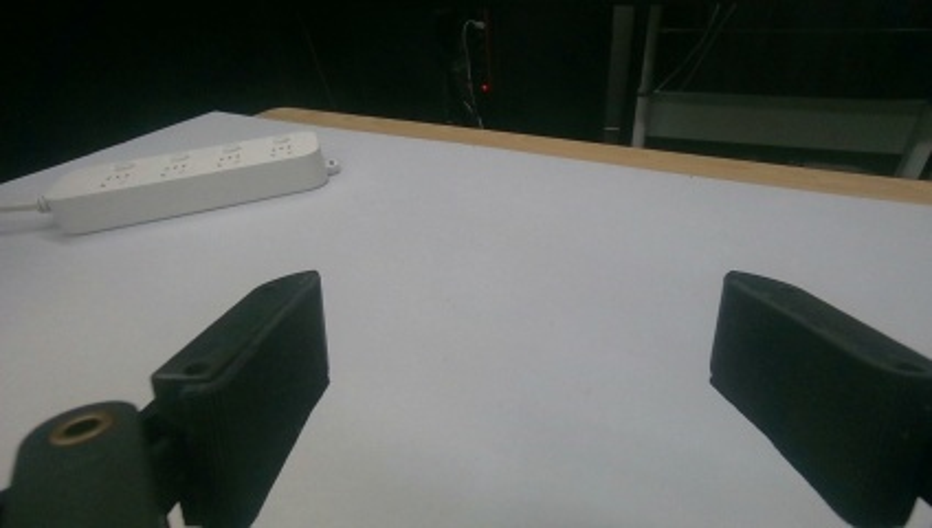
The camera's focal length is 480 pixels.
longest side of the strip @ 181,174: 226 millimetres.
